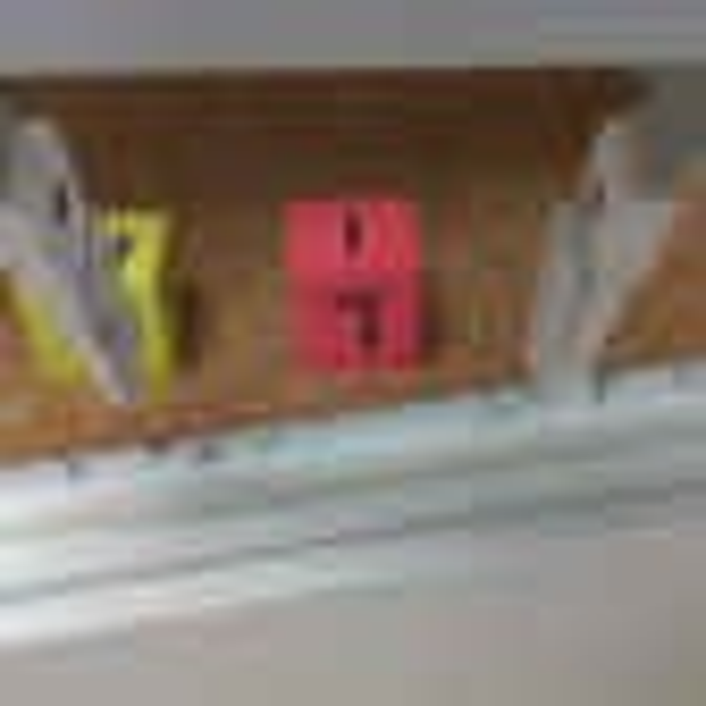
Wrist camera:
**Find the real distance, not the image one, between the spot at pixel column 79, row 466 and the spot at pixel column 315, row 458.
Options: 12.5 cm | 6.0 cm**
6.0 cm

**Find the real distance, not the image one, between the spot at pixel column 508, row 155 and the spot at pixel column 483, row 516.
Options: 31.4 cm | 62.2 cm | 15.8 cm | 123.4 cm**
15.8 cm

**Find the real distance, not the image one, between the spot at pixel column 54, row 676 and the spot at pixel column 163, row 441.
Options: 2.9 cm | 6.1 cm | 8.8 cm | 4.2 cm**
6.1 cm

